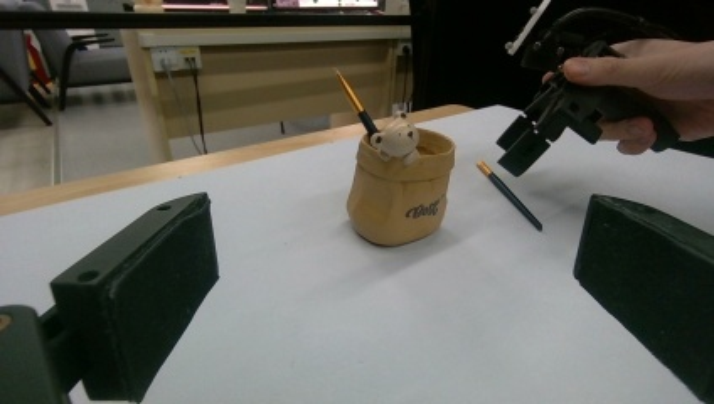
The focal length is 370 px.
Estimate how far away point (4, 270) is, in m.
0.26
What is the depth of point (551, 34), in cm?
30.6
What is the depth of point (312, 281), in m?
0.26
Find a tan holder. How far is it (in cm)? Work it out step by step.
Pixel: (398, 192)
Edges: (355, 178), (444, 194)
Apparent size = √((444 - 355)² + (194 - 178)²) = 90 px
Actual size ≈ 7.2 cm
Depth = focal length · actual size / apparent size = 370 · 7.2 / 90 = 29.6 cm
